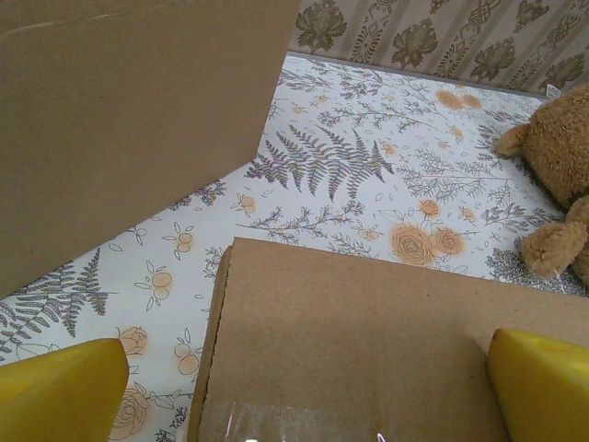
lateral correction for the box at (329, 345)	Right 0.6 centimetres.
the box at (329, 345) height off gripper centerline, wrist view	Up 0.7 centimetres.
